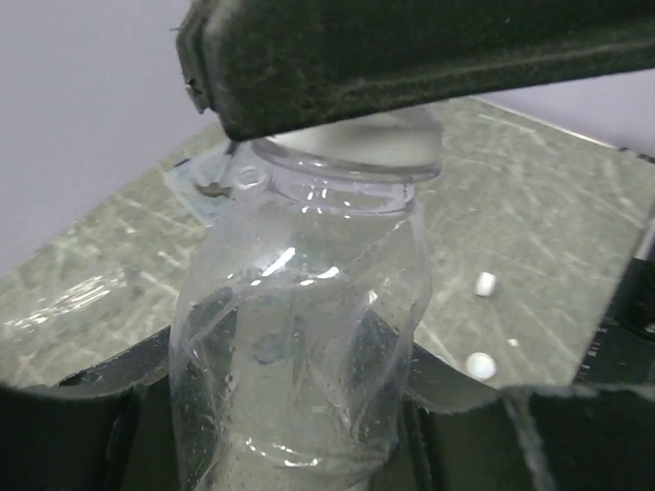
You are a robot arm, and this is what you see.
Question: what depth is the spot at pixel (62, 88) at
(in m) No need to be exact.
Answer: 0.59 metres

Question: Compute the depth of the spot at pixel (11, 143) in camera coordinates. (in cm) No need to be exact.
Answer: 57 centimetres

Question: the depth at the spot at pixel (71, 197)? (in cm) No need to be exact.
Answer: 67 centimetres

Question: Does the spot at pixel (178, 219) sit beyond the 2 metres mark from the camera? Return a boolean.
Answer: False

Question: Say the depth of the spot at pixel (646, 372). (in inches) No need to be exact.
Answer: 20 inches

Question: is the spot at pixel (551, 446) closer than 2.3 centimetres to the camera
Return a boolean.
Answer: False

